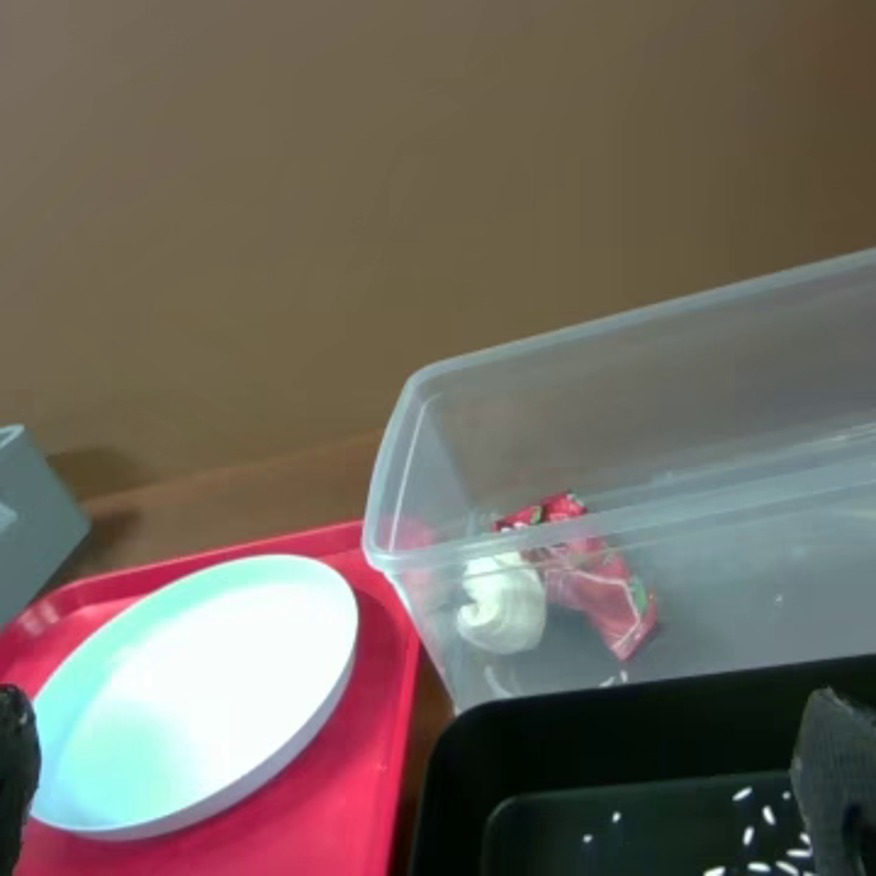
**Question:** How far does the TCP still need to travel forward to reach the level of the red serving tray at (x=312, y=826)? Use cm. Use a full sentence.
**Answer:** To be level with the red serving tray at (x=312, y=826), the gripper must still advance 15 centimetres.

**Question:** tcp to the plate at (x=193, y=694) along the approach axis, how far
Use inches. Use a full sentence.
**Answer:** Along the tool axis, the plate at (x=193, y=694) sits beyond the tool tip by 10 inches.

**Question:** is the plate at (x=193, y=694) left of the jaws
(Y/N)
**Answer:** Y.

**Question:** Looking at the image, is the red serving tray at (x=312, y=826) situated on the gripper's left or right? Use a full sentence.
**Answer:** Measured against the claw, the red serving tray at (x=312, y=826) lies left.

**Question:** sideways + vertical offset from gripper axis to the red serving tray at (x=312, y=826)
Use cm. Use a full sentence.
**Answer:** The alignment correction needed for the red serving tray at (x=312, y=826) in the gripper's own frame is 4 centimetres left and 20 centimetres down.

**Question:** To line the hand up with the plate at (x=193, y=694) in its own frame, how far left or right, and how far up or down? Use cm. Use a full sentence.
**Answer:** In the end effector's frame, pointing the fingers straight at the plate at (x=193, y=694) calls for a shift of 12 centimetres left and 22 centimetres down.

